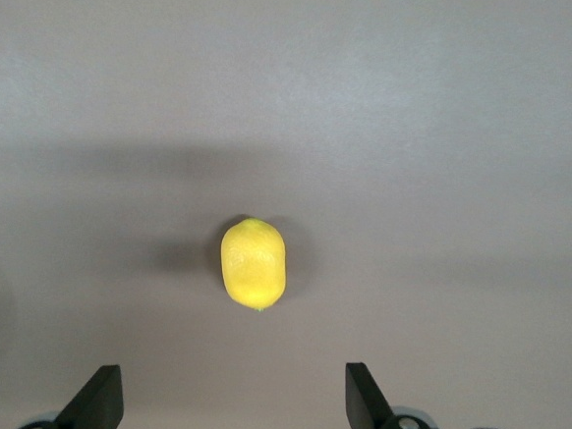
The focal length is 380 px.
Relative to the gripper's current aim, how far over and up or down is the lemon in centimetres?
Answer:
right: 0.6 / up: 2.6
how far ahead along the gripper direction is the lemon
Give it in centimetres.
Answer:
16.1
